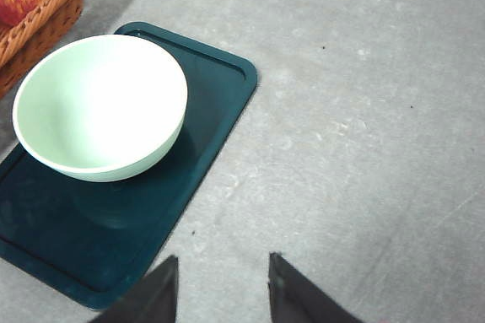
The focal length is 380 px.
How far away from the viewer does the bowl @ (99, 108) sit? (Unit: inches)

13.8 in

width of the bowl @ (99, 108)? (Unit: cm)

13.3 cm

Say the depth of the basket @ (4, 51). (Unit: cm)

32.3 cm

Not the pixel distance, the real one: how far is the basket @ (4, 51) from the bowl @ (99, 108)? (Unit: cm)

8.8 cm

